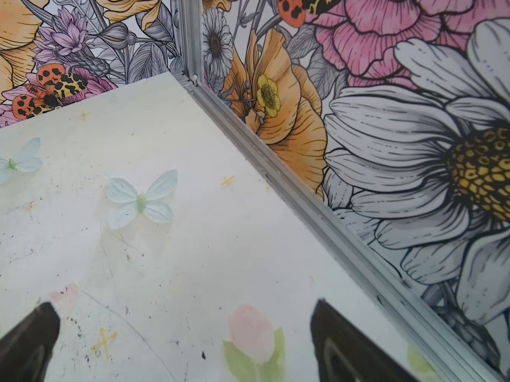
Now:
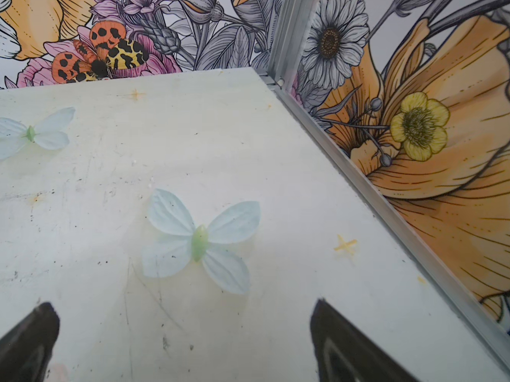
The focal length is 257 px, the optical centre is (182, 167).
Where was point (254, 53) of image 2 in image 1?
[169, 59]
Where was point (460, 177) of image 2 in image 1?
[290, 123]
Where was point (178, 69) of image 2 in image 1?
[114, 86]
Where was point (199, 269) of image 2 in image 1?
[143, 217]
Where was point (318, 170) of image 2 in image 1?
[214, 139]
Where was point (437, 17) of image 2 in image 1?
[257, 28]
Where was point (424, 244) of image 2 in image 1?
[287, 167]
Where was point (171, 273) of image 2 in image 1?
[127, 223]
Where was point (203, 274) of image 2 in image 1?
[146, 219]
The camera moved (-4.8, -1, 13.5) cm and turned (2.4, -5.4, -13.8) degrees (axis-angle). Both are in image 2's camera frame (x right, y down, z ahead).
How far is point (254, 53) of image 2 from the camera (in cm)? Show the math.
In image 1: (169, 59)
Lens distortion: small, but non-square pixels can throw off triangulation
Depth ≈ 44.6 cm
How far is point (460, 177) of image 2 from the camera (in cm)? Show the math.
In image 1: (290, 123)
Lens distortion: small
Without the rotation = (290, 123) rotated by (-2.4, 5.4, 13.8) degrees = (326, 163)
Parallax in x = 326 − 460 = -134 px
Pixels from centre = 326 − 182 = 144 px
Depth = (focal length × move right − pixels from centre × move ahead) / parallax = (257 × (-4.8) − 144 × 13.5) / (-134) = (-1233.6 − 1944) / (-134) = -3177.6 / (-134) = 23.7 cm
